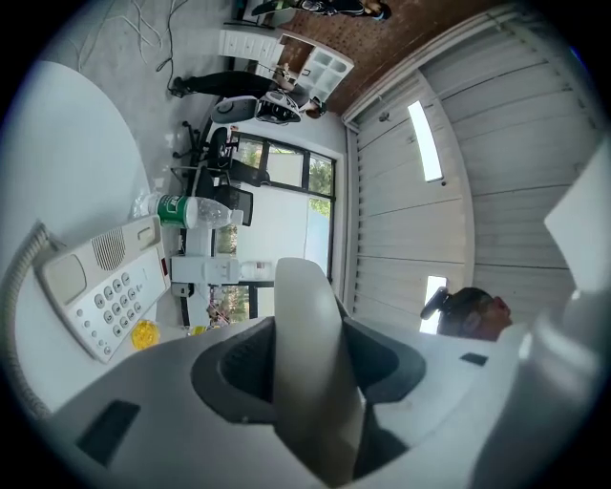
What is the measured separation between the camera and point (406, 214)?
1.800 meters

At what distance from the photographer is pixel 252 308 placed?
2256 millimetres

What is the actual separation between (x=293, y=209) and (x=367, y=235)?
56.12 inches

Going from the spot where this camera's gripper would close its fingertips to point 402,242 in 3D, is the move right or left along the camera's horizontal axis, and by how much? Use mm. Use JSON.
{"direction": "right", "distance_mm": 1366}

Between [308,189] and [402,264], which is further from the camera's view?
[308,189]

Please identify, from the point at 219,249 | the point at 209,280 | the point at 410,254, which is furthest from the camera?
the point at 219,249

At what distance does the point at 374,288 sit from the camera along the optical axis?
2250mm

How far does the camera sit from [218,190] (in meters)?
1.558

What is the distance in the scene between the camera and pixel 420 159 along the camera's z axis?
1.529m

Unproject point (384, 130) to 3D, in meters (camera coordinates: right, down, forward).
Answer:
(1.423, -2.136, 2.043)

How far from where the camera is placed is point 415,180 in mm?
1636

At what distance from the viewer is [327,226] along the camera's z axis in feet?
9.570

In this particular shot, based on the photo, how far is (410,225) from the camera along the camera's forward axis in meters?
1.732

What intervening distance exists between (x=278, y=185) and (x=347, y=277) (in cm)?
210.3

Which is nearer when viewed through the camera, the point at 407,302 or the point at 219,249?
the point at 407,302

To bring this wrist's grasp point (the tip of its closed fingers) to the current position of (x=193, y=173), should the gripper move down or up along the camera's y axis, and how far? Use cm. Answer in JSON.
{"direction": "up", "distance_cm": 100.9}

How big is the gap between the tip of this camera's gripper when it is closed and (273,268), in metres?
1.858

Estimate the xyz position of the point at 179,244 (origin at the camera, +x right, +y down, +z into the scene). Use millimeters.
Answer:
(-1679, -20, 1513)

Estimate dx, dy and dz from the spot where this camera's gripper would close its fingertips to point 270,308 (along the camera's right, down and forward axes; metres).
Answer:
(-0.666, 1.072, 2.310)

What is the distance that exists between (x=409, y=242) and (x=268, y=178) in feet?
7.223

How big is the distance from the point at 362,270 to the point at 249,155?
2981 millimetres

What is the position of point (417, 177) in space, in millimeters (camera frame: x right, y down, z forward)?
(1546, -961, 1608)

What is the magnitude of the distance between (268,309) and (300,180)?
8.183 feet

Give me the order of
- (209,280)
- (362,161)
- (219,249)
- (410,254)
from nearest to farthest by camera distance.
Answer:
(209,280) → (410,254) → (219,249) → (362,161)

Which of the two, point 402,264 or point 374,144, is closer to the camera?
point 402,264

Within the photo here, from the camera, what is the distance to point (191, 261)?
141.4cm

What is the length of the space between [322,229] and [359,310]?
1750mm
